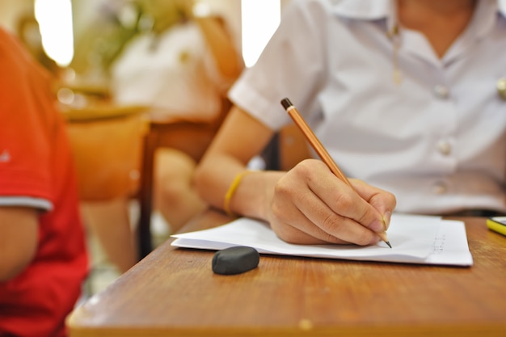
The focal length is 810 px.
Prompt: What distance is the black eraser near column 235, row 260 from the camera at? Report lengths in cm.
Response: Roughly 60.4 cm from the viewpoint.

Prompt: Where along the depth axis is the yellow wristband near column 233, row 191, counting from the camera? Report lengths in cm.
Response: Maybe 84.2 cm.

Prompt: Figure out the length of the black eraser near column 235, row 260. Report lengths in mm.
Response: Best guess, 36 mm.

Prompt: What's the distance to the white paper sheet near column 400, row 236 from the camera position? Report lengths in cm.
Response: Somewhere near 71.1 cm.

